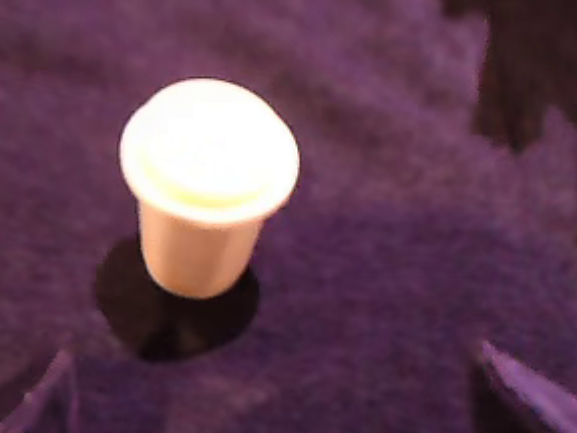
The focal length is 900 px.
the cup distance to camera: 18.3 cm
the cup measured width: 3.4 cm
